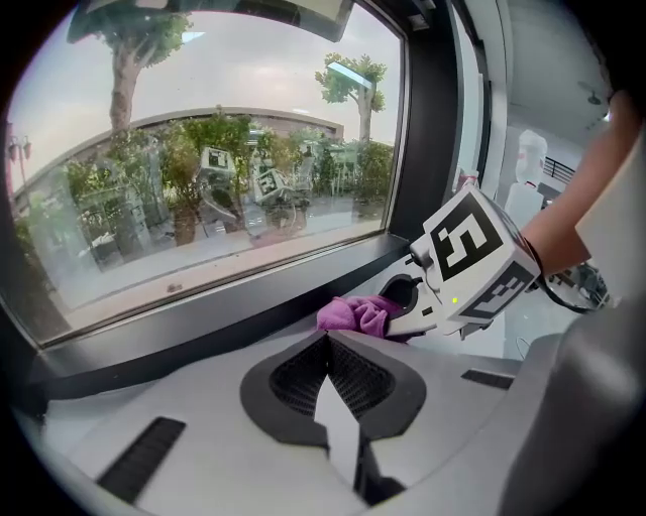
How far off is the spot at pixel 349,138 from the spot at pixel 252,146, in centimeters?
17.9 cm
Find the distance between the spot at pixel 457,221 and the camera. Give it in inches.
3.5 in
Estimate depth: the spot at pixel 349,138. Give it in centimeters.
24.3 cm
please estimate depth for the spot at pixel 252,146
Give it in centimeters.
16.6 cm
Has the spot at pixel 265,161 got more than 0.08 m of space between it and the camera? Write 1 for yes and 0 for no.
1
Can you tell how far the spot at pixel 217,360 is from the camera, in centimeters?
14.7 cm
